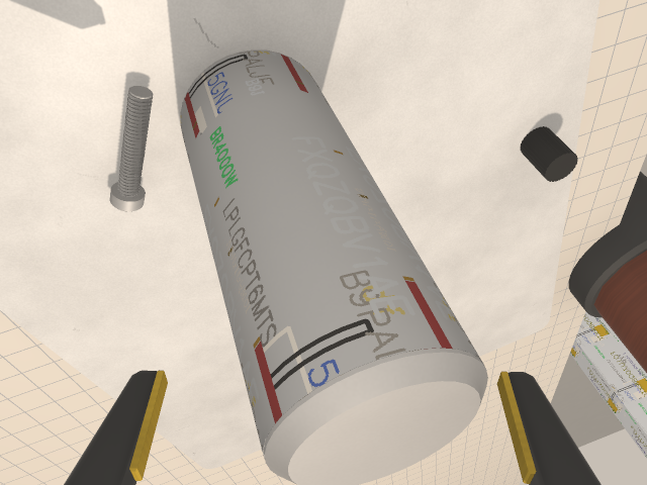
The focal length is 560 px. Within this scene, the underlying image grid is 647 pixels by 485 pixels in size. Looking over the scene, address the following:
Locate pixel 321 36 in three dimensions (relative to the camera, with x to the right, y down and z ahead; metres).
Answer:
(-0.001, -0.073, 0.197)

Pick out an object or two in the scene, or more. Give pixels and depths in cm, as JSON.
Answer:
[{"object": "cap", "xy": [548, 154], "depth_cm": 25.5}, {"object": "can", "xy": [320, 283], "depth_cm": 11.9}, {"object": "bolt", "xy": [132, 152], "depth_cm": 19.5}]

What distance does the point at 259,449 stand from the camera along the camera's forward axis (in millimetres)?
416

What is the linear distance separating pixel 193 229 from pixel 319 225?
12.5cm

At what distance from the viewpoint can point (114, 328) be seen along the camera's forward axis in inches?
10.68

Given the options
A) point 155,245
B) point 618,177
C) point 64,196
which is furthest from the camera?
point 618,177

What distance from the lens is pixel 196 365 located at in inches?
12.38

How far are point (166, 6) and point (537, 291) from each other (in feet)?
0.993

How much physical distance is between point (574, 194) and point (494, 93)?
108mm

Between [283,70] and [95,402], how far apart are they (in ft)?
0.744

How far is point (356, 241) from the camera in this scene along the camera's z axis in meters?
0.127

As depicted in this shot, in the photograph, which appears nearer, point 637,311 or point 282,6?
point 282,6

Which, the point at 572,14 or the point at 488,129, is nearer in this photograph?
the point at 572,14

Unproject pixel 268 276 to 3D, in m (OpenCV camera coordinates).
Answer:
(-0.013, 0.008, 0.127)

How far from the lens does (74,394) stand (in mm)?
301

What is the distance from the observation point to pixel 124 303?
0.261 meters

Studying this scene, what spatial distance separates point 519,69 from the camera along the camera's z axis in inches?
9.29

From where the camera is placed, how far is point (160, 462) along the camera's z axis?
385 mm
